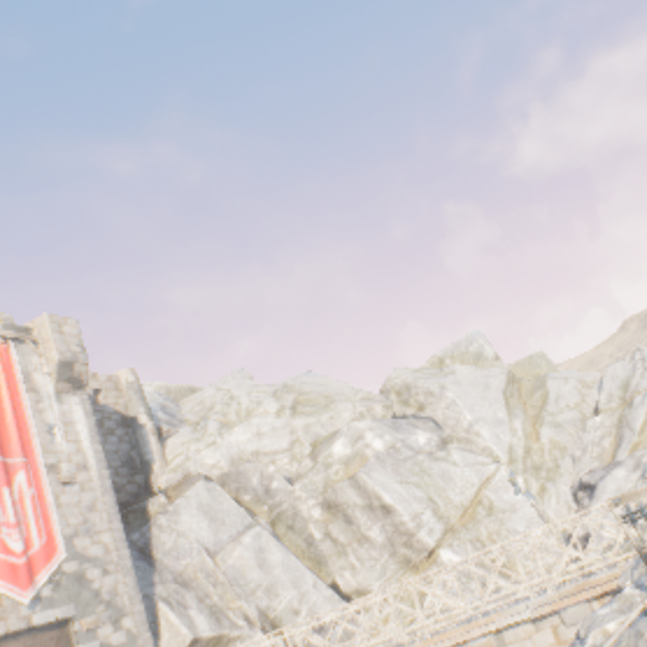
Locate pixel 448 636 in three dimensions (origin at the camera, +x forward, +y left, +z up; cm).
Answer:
(1578, -281, -678)

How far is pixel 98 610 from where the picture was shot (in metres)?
26.4

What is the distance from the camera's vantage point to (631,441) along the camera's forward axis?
32.5 m

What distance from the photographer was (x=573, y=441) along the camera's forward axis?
3673 centimetres

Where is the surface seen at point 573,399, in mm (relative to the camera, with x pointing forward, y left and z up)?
(39108, -14000, -4193)

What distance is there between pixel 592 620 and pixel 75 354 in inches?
969

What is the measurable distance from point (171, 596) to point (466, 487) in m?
13.6

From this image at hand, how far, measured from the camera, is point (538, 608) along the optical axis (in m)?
14.9

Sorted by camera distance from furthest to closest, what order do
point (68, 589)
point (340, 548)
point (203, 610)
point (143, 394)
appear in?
1. point (143, 394)
2. point (340, 548)
3. point (203, 610)
4. point (68, 589)

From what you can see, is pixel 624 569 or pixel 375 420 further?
pixel 375 420

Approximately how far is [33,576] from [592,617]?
66.1ft

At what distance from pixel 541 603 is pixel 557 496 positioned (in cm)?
2002

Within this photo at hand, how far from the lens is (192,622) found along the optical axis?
29255 mm

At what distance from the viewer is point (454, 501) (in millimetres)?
34452

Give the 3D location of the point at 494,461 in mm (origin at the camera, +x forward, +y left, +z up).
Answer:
(35411, -8611, -6803)

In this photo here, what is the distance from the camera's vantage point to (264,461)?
37.9m

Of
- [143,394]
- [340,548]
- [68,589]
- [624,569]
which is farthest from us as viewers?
[143,394]

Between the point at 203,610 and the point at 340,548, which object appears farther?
the point at 340,548

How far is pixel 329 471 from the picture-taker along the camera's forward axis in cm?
3707

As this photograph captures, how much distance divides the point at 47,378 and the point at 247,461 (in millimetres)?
11482

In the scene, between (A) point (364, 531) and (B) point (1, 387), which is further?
(A) point (364, 531)

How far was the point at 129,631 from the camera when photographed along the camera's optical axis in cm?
2699

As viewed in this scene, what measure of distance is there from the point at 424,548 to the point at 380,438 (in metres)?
6.44
